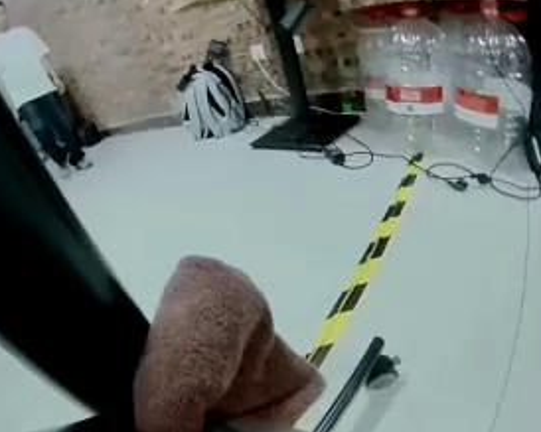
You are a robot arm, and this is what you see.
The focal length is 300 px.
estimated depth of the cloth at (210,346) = 94 millimetres
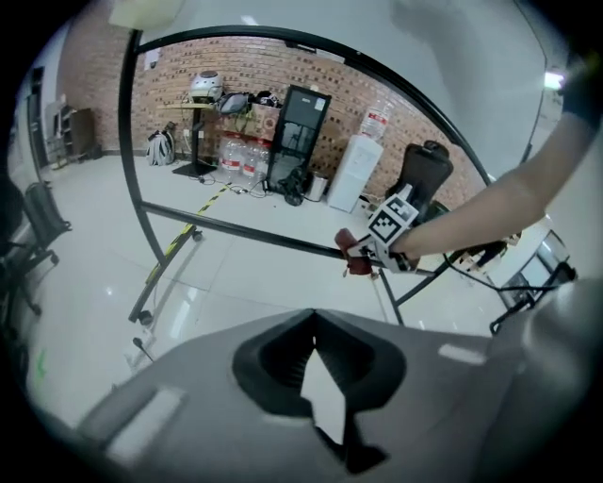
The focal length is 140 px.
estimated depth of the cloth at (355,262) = 384 millimetres
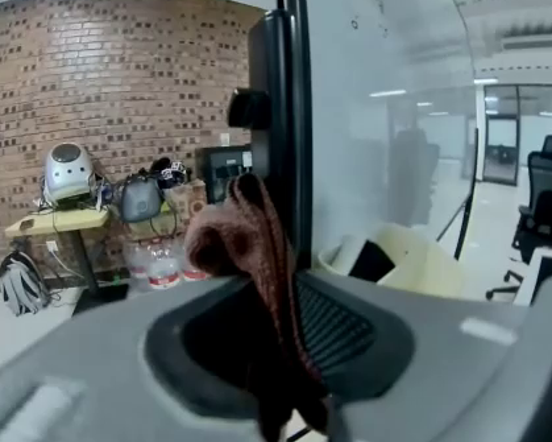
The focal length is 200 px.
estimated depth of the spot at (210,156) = 1158 millimetres
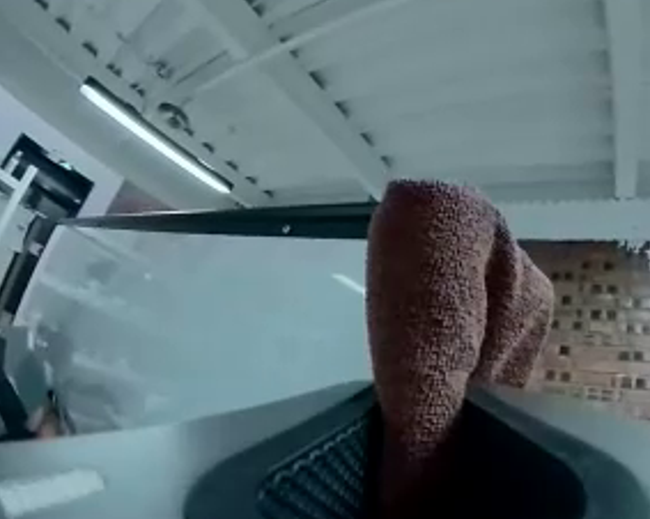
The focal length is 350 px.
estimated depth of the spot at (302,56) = 1566 millimetres
